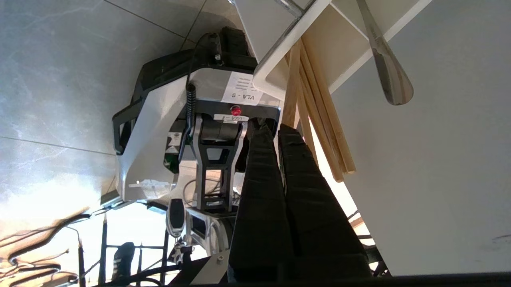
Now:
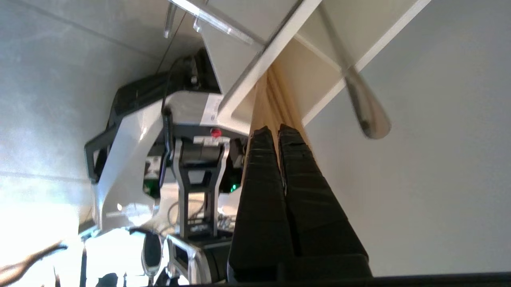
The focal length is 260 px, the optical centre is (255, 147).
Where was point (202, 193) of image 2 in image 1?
[218, 170]
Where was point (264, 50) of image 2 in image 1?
[301, 16]
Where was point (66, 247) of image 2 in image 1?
[89, 216]
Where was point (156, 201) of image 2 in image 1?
[175, 175]
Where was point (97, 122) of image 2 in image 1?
[122, 96]
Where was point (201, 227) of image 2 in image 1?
[216, 202]
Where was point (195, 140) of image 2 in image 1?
[215, 117]
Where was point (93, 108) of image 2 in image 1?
[119, 83]
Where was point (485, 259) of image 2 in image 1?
[491, 211]
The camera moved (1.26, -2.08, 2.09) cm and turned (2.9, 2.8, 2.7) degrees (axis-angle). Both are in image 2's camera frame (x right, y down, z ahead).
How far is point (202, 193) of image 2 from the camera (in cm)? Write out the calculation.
Same point in image 1: (218, 170)
Lens distortion: small
With the camera's turn undone = (218, 170) rotated by (-2.9, -2.8, -2.7) degrees = (206, 186)
Disparity in y = 186 - 193 = -7 px, too small to triangulate
Depth ~ 85.6 cm
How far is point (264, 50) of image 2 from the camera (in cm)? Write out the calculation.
Same point in image 1: (301, 16)
Lens distortion: small
With the camera's turn undone = (301, 16) rotated by (-2.9, -2.8, -2.7) degrees = (281, 31)
Disparity in y = 31 - 50 = -19 px
Pixels from centre = 31 - 147 = -116 px
Depth = (focal length * move down - pixels from centre * move ahead) / disparity = (260 * (-2.08) - (-116) * 2.09) / (-19) = (-540.8 - (-242.44)) / (-19) = -298.36 / (-19) = 15.7 cm
